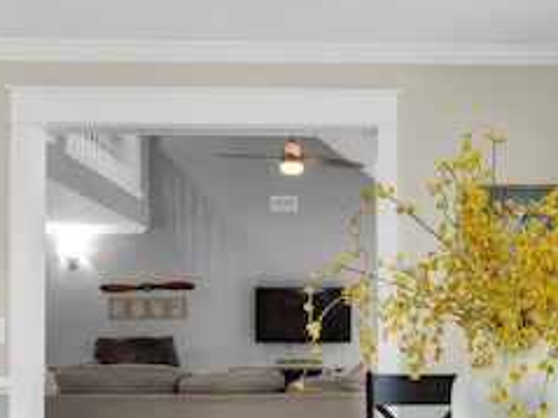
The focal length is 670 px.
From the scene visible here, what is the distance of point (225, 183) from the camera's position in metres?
8.44

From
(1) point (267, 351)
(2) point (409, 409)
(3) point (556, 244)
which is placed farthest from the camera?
(1) point (267, 351)

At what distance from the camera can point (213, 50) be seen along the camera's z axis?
3.17 metres

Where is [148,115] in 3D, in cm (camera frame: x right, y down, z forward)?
(-56, -39, 316)

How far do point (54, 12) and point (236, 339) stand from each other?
18.3ft

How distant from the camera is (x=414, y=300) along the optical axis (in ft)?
3.68

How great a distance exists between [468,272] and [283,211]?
7276 millimetres

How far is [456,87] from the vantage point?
3096 millimetres

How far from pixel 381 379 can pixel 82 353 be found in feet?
21.7

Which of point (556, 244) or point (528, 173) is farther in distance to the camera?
point (528, 173)

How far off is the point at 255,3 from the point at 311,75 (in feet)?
1.61

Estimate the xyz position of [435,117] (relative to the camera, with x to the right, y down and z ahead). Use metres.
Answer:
(0.72, -0.40, 3.08)

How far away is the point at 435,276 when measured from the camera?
311 cm

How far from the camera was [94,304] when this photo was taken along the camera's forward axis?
8.27 meters

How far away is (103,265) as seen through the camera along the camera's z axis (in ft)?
27.5

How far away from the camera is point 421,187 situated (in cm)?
303

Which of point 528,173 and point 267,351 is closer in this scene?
point 528,173

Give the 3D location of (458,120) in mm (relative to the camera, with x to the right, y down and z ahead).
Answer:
(832, -394, 3074)

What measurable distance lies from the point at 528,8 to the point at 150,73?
1646 mm

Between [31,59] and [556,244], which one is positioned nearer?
[556,244]

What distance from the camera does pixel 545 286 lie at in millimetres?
970

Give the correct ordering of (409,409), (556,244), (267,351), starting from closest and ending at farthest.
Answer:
1. (556,244)
2. (409,409)
3. (267,351)

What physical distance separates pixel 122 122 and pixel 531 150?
6.07ft
